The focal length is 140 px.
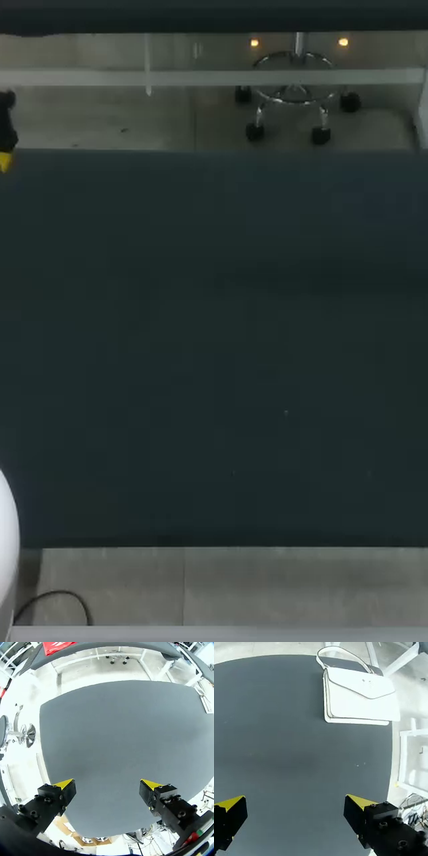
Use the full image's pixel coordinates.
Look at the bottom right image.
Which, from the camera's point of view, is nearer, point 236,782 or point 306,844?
point 236,782

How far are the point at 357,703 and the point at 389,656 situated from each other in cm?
164.0

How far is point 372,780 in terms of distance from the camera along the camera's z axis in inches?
14.53

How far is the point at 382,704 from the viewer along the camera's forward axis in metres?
0.302

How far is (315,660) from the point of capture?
0.332 meters

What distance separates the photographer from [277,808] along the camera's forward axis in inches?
12.68

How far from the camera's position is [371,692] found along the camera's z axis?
0.952ft

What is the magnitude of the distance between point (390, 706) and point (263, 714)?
0.323m

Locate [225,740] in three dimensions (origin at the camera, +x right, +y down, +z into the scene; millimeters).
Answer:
(-245, -23, 292)

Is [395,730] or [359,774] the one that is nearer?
[359,774]

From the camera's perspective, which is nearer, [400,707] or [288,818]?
[288,818]

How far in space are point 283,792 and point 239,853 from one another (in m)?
0.296

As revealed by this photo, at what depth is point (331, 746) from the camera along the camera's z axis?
344mm

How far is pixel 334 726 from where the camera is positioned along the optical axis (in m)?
0.344

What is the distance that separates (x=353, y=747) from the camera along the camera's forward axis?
0.355 meters

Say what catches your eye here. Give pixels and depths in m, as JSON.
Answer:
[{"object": "bag", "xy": [359, 695], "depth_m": 0.288}]

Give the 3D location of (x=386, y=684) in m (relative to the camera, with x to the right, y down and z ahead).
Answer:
(0.180, -0.165, 0.306)

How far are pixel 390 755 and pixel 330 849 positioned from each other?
34.4cm
